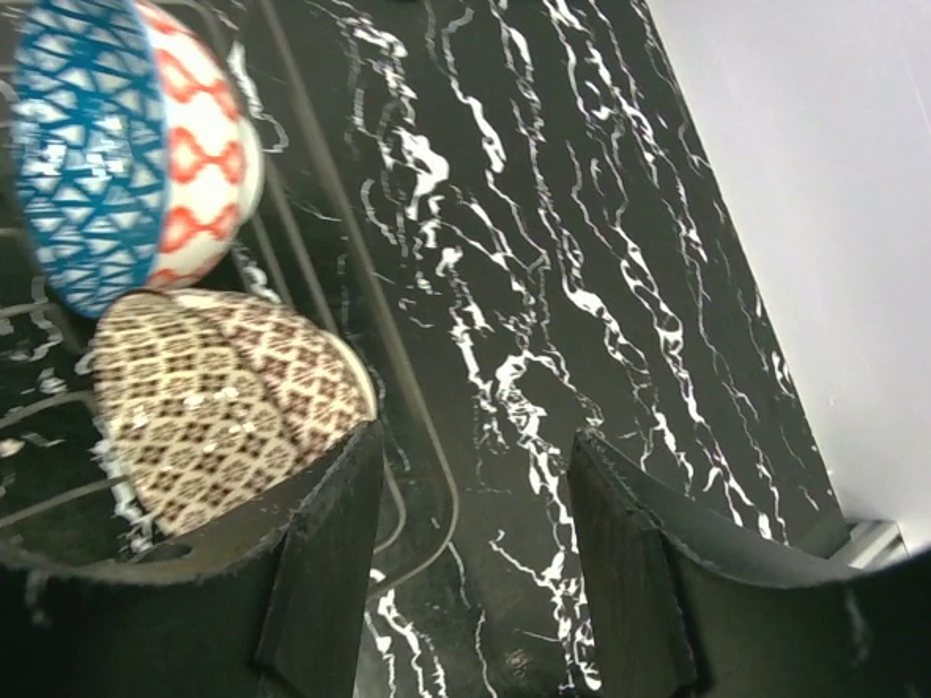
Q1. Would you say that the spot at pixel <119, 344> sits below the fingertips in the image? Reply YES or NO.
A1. NO

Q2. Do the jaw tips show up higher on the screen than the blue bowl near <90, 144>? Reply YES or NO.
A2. NO

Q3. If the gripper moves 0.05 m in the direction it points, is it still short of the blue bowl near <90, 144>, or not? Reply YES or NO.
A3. YES

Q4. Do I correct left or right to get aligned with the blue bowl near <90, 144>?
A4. left

